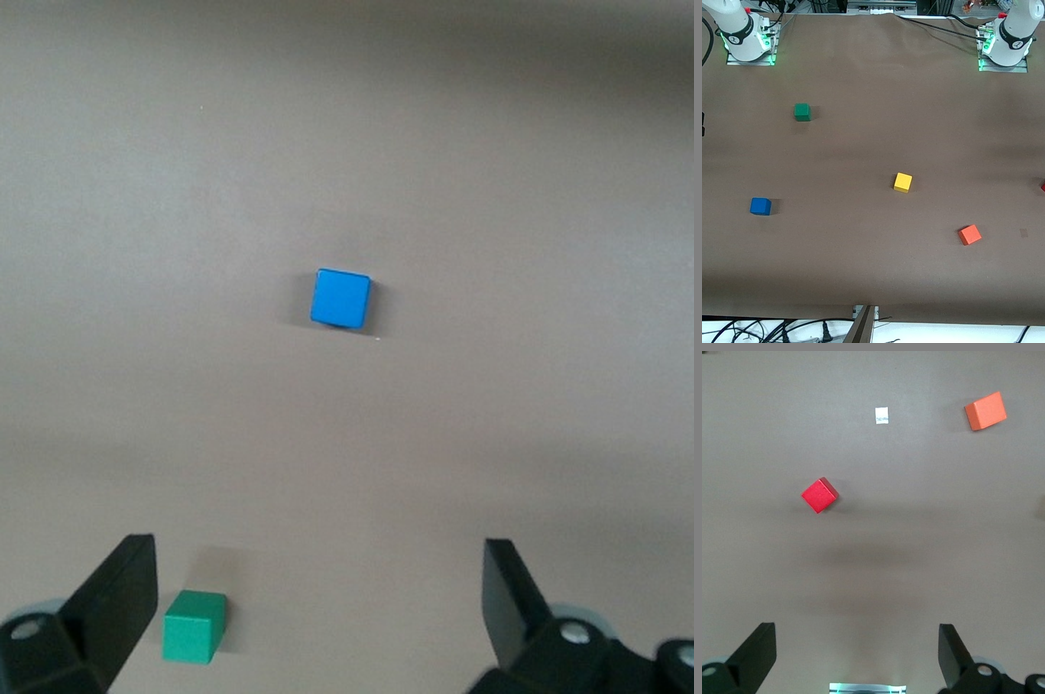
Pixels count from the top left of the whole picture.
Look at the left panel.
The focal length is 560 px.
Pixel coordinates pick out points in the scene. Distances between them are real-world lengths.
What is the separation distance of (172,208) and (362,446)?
0.313 m

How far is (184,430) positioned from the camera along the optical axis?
59.2 cm

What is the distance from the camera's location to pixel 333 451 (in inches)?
22.97

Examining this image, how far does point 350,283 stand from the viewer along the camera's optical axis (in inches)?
21.14

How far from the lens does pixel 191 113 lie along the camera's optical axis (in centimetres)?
56.7

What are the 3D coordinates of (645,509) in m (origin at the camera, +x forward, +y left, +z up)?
(0.567, -0.309, -0.169)

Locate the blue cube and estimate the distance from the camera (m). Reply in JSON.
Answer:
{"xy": [342, 298], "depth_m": 0.539}

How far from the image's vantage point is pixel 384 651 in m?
0.595

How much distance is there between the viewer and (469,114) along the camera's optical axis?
1.803ft

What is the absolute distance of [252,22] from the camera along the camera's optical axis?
1.827 ft

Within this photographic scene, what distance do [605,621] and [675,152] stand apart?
1.594 ft

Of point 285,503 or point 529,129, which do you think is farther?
point 285,503

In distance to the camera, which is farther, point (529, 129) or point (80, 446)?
point (80, 446)

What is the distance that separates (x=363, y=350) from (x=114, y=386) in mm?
264

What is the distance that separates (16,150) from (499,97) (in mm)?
494

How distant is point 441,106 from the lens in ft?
1.807

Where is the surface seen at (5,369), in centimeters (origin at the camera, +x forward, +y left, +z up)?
(59.9, 36.3, -2.4)
